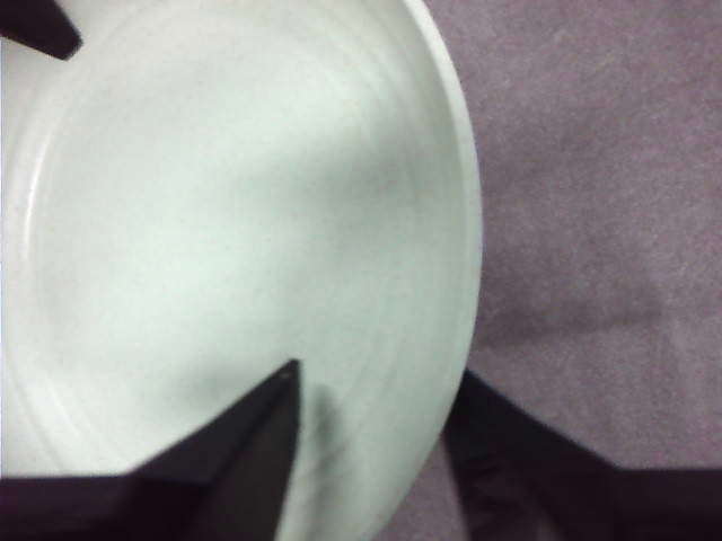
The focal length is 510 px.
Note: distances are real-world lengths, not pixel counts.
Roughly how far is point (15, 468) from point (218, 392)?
7.1 cm

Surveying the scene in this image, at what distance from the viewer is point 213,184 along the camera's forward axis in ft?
0.530

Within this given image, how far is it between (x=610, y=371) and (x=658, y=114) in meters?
0.127

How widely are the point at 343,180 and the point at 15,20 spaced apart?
0.343 feet

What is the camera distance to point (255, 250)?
0.159 metres

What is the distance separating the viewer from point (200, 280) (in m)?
0.167

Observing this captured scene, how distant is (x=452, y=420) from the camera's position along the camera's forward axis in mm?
114

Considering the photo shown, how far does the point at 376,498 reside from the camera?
0.111m

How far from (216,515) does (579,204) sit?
235mm

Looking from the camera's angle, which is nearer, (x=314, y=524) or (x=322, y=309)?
(x=314, y=524)

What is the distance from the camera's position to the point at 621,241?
0.826 feet

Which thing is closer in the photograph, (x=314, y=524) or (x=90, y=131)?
(x=314, y=524)

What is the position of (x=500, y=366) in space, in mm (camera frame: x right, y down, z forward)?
(76, 56, 300)

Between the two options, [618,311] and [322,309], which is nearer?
[322,309]

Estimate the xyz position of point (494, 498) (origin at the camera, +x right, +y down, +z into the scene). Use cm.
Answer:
(2.3, 4.1, 9.4)

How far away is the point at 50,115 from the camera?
7.03 inches

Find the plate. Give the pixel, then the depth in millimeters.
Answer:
[225,224], 163 millimeters

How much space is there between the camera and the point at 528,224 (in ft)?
0.914
